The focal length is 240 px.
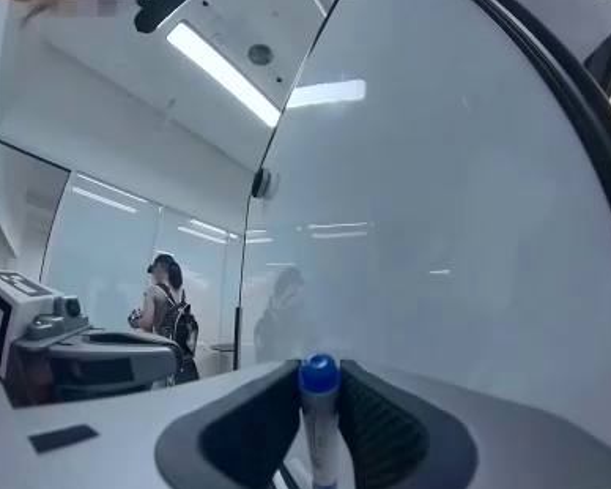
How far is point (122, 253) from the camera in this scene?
2208mm

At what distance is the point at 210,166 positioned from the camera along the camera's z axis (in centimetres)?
317.0

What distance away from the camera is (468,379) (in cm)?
10.5

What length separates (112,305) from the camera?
2.058 m

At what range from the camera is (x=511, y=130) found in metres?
0.094

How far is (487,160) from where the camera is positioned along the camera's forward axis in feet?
0.357

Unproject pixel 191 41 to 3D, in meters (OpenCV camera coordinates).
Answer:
(-0.820, -1.414, 1.289)

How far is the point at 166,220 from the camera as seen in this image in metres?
2.659

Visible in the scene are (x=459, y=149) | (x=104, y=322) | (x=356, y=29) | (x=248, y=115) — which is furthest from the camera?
(x=248, y=115)

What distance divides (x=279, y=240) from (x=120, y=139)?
2861 mm

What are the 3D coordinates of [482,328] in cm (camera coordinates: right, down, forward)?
(9.4, 4.5, 10.4)

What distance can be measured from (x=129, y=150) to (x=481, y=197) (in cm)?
319.8

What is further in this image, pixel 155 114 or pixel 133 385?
pixel 155 114

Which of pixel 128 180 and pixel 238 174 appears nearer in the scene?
pixel 128 180

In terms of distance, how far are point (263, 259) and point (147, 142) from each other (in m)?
2.807

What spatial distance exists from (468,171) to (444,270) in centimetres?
6.3

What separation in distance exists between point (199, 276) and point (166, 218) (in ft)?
2.790

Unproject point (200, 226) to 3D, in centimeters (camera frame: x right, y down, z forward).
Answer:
(-140.1, -24.1, 304.9)

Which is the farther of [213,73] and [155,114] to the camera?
[155,114]

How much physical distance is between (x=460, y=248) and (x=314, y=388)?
4.36 inches

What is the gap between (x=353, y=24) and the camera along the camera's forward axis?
11.41 inches

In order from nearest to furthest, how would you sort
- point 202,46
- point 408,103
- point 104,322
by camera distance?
point 408,103
point 202,46
point 104,322

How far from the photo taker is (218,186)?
129.35 inches
